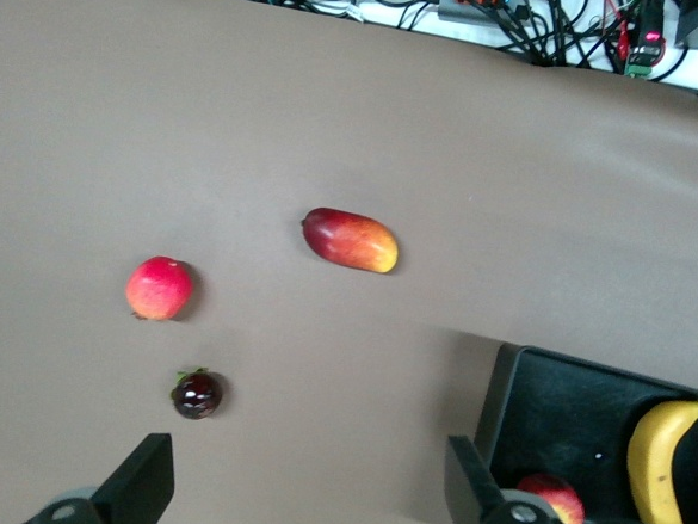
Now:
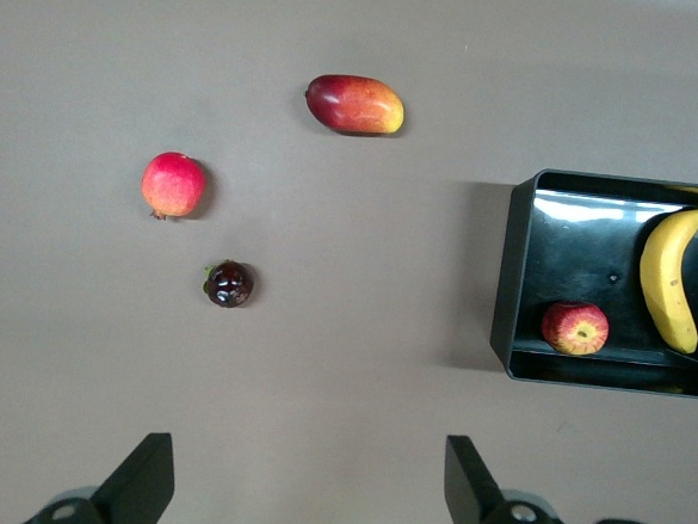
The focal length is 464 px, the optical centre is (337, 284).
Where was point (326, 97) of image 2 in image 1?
[321, 230]
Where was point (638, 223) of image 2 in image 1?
[631, 403]
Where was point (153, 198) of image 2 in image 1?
[135, 302]
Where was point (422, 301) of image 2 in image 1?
[392, 444]
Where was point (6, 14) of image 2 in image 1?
[43, 105]
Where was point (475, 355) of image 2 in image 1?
[440, 511]
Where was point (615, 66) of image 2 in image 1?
[619, 240]
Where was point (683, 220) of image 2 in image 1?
[677, 411]
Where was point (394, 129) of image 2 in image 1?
[385, 270]
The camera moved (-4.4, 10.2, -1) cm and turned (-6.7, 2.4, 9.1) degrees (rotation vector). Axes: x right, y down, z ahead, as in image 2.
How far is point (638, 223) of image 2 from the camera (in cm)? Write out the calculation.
Match in image 1: (631, 403)
Lens distortion: small
Corrected for the turn = (631, 403) rotated by (6.7, -2.4, -9.1) degrees = (610, 301)
Parallax in y = 301 - 223 = 78 px
Pixels from centre = 301 - 284 = 17 px
Depth = (focal length * move down - pixels from centre * move ahead) / parallax = (464 * 10.2 - 17 * (-1)) / 78 = (4732.8 - (-17)) / 78 = 4749.8 / 78 = 60.9 cm
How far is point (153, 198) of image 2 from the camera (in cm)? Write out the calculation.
Match in image 1: (135, 302)
Lens distortion: small
Corrected for the turn = (135, 302) rotated by (6.7, -2.4, -9.1) degrees = (113, 282)
Parallax in y = 282 - 198 = 84 px
Pixels from centre = 282 - 284 = -2 px
Depth = (focal length * move down - pixels from centre * move ahead) / parallax = (464 * 10.2 - (-2) * (-1)) / 84 = (4732.8 - 2) / 84 = 4730.8 / 84 = 56.3 cm
